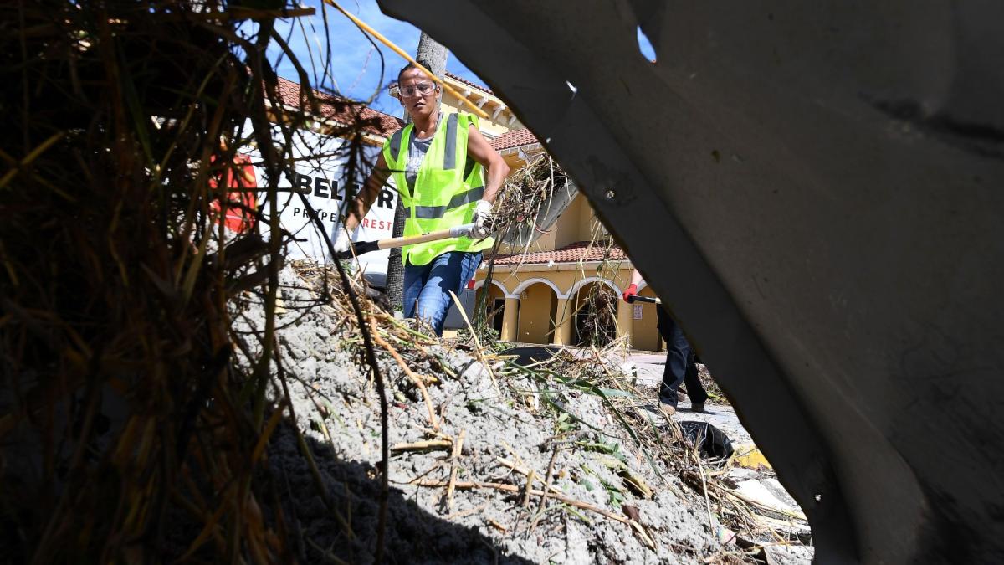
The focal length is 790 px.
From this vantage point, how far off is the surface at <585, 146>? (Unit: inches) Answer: 65.5 in
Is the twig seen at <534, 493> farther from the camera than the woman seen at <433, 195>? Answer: no
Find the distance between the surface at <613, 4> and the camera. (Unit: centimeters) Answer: 147.9 cm
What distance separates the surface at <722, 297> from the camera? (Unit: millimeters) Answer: 1697 mm
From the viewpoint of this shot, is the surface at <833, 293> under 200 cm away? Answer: yes
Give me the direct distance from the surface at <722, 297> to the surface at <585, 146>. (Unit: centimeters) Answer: 43.6 cm
